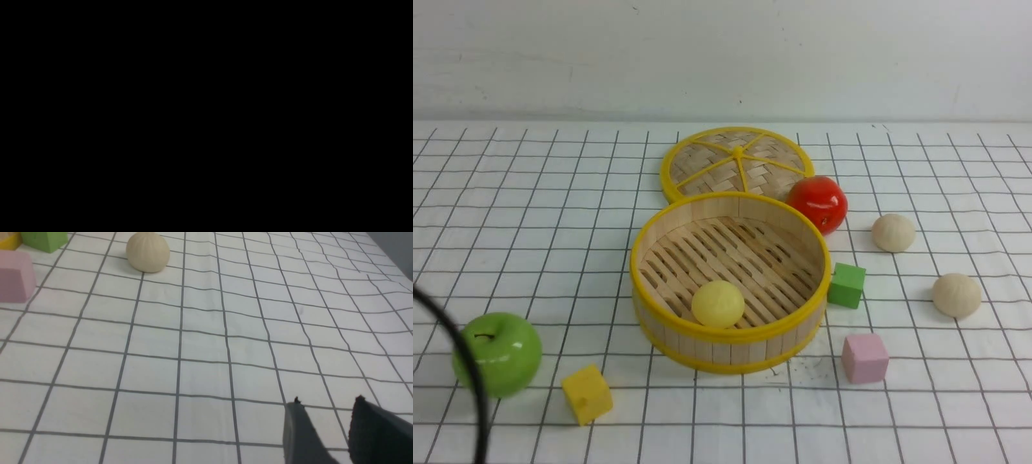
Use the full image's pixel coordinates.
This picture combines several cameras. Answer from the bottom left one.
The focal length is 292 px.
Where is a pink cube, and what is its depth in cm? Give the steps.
Position in the image: (16, 275)
Edges: (18, 251), (18, 302)
Size in pixels = 302 - 251 = 51 px
Physical size ≈ 4.8 cm
Distance = focal length × physical size / size in pixels = 292 × 4.8 / 51 = 27.5 cm
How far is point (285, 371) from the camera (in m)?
0.288
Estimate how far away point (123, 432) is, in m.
0.214
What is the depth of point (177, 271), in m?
0.375
